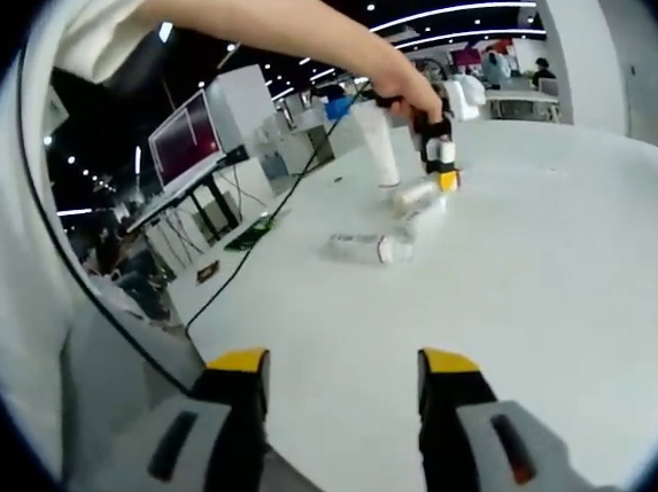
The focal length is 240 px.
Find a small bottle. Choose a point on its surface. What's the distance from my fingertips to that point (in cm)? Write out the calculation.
Where the fingertips would meet: at (359, 342), depth ≈ 12.8 cm
Small bottle: at (355, 248), depth ≈ 31.2 cm
Ahead = object depth − fingertip depth = 31.2 − 12.8 = 18.4 cm
Right of the fingertips ≈ 0.9 cm
Down from the fingertips ≈ -5.0 cm
Straight-line distance = √(ahead² + right² + down²) = √(18.4² + 0.9² + (-5.0)²) = 19.1 cm
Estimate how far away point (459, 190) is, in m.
0.385
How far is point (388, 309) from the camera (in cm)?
23.9
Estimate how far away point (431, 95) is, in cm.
25.1
